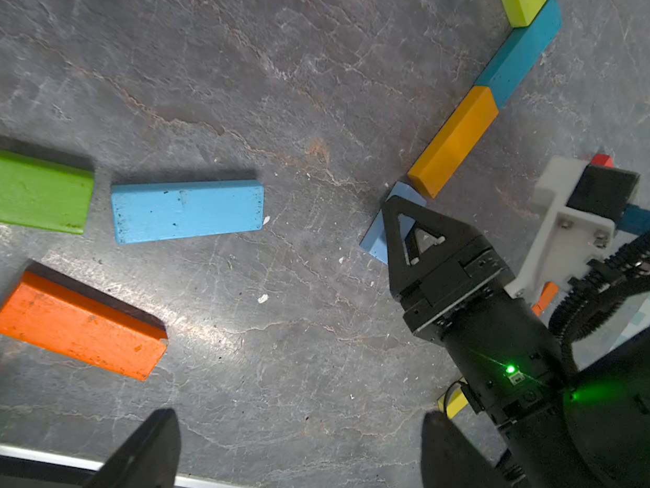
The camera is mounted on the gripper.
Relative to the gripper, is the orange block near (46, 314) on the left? Yes.
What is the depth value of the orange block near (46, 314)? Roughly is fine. 19 centimeters.
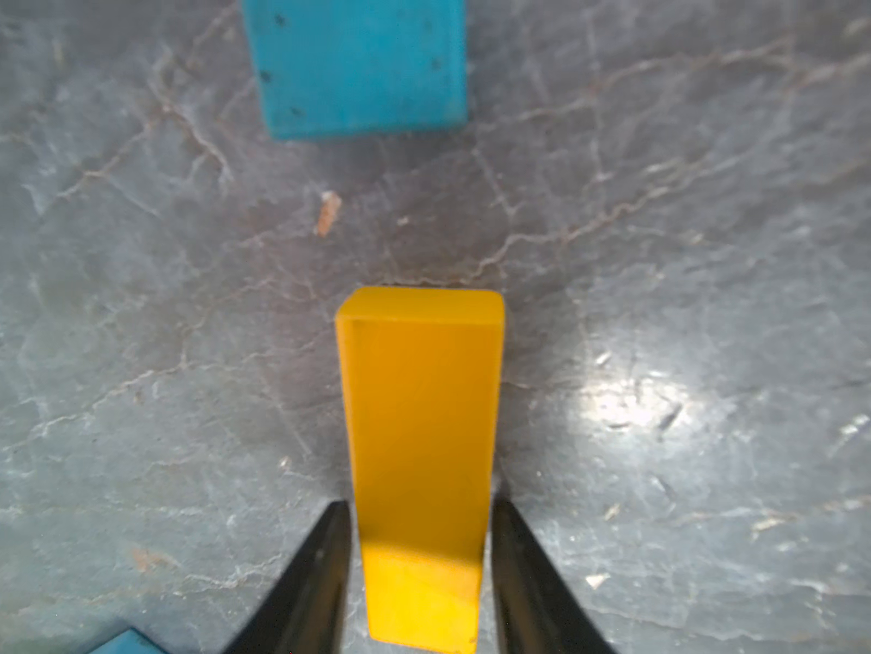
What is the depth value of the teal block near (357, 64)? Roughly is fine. 5 centimeters.
